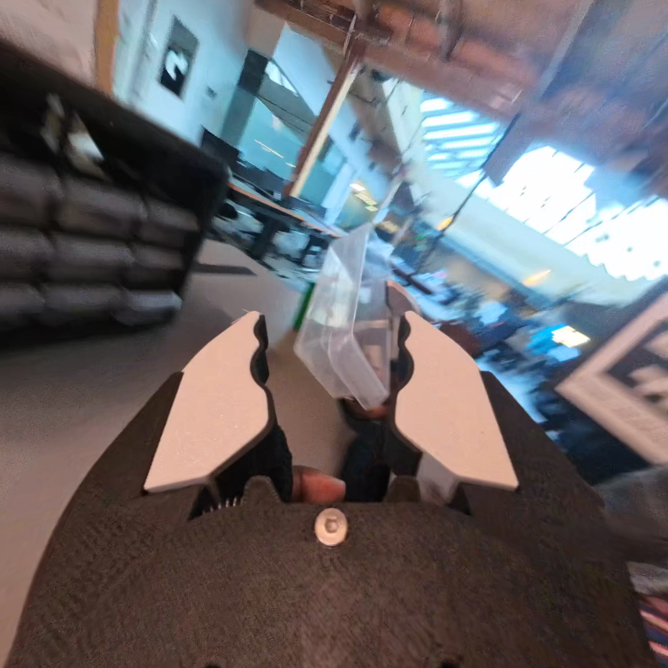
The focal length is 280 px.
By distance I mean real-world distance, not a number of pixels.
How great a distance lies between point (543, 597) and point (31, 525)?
24.2 cm

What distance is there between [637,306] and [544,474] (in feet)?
2.379

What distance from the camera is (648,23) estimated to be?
2271 millimetres

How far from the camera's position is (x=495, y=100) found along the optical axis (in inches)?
135.48

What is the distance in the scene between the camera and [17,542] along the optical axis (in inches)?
5.87

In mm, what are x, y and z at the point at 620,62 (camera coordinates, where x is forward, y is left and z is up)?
(2637, -2699, 2558)

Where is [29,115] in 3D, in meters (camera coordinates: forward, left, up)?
(0.174, 0.189, 0.136)

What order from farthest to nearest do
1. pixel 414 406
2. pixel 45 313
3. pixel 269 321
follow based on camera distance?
pixel 269 321
pixel 45 313
pixel 414 406

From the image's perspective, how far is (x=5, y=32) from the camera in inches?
10.41

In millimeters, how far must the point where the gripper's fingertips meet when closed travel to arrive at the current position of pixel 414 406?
76

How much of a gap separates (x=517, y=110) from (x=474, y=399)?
478.5cm

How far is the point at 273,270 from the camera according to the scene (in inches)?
139.66

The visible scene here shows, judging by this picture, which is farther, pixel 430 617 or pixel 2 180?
pixel 2 180

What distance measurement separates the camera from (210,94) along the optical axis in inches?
178.74

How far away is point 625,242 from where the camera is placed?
3.824 m

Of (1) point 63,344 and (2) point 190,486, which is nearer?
(2) point 190,486

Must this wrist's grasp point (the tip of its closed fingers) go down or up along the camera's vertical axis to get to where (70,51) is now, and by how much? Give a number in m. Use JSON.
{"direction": "up", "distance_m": 0.299}

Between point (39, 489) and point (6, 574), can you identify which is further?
point (39, 489)

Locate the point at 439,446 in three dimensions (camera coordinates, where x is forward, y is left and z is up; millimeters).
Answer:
(67, -25, -27)

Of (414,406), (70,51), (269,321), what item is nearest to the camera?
(414,406)

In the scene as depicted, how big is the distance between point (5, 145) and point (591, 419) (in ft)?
2.756

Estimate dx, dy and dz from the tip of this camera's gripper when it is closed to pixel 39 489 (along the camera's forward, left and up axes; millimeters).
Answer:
(28, 179, -105)

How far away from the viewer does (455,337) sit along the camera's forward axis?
1.995 m

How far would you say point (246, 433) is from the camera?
0.230ft

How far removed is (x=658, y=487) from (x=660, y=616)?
116 millimetres

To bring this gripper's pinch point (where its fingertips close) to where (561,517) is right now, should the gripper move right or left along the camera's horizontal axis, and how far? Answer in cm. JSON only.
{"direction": "right", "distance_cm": 4.4}

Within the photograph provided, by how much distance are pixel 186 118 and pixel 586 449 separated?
19.867ft
